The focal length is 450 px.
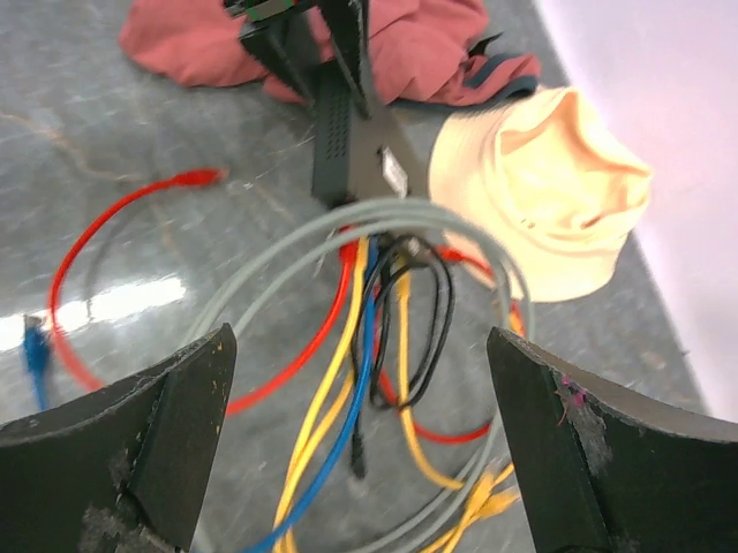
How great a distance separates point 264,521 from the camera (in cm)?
34.9

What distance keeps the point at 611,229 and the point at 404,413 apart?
0.918 feet

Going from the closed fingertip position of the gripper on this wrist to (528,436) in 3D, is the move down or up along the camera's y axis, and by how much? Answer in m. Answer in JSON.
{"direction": "down", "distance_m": 0.020}

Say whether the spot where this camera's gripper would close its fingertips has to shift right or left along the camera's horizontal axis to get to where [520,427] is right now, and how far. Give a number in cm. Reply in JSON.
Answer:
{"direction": "right", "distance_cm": 4.3}

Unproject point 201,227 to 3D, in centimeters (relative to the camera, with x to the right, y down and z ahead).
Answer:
(-14.2, -4.3, 38.5)

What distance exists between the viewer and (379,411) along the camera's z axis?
1.315 feet

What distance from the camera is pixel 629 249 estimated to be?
0.555 metres

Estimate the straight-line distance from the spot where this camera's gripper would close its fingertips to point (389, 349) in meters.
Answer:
0.273

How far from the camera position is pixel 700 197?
20.05 inches

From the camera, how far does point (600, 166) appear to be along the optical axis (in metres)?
0.498

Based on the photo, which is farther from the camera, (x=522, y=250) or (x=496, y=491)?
(x=522, y=250)

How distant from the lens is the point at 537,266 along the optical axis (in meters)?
0.467

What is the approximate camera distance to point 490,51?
21.89 inches

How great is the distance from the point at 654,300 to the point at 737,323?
0.274ft

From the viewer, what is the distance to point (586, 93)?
1.947 feet

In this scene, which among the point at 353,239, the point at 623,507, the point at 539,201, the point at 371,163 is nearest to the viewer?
the point at 623,507

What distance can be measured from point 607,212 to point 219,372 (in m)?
0.461

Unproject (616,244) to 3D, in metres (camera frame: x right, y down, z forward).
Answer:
(0.262, -0.034, 0.470)

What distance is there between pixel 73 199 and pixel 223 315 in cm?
14.9

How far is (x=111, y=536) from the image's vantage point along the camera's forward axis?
0.253 ft

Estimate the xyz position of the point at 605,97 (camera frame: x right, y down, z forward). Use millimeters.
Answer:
(308, -232, 575)

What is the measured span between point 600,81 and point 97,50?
0.572m

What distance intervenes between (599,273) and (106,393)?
0.518 m

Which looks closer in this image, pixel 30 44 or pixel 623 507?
pixel 623 507

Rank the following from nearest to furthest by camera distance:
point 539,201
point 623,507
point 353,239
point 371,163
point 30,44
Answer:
point 623,507 → point 353,239 → point 371,163 → point 30,44 → point 539,201

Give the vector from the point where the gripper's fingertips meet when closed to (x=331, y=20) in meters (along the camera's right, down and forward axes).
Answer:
(-0.017, -0.161, 0.095)

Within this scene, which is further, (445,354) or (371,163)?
(445,354)
